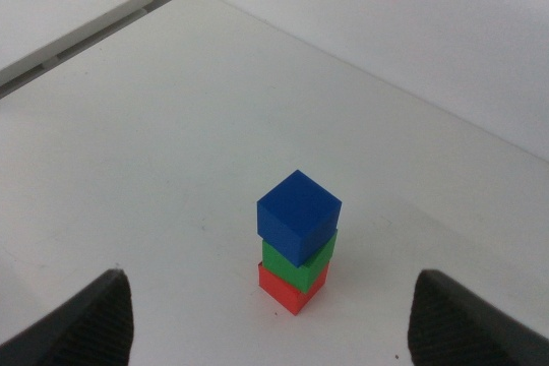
Input: By how much, and which way, is the blue cube seen at 299,208 off to the side of the gripper?
Output: Probably 4 cm to the right.
Input: Determine if the end effector, advanced 10 cm along its pointing direction, would still be short of the green cube seen at 299,276. Answer yes or no.
Output: Yes
Input: How far across, left or right, is the green cube seen at 299,276 from the jaws?
Output: Best guess: 4 cm to the right.
Input: Distance of the blue cube seen at 299,208 from the lens?
Output: 37 cm.
